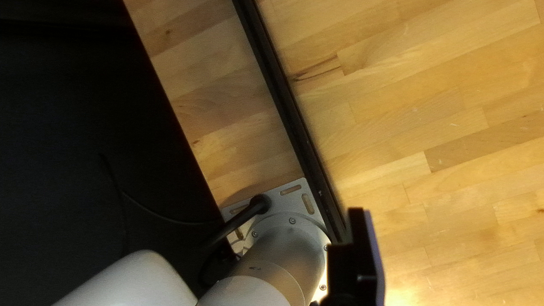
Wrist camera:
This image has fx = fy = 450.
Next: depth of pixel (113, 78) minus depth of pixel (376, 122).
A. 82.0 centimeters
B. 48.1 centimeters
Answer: B
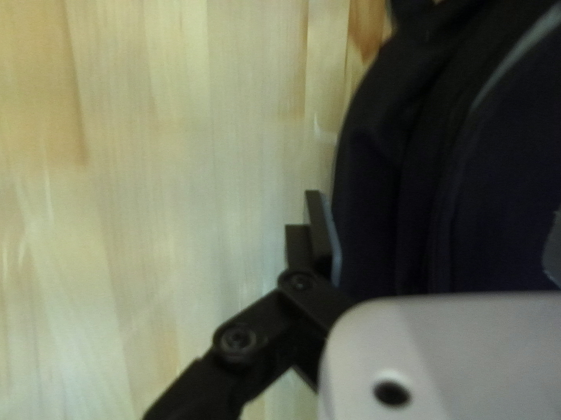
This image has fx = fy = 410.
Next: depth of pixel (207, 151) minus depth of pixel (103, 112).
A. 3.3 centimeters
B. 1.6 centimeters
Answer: A
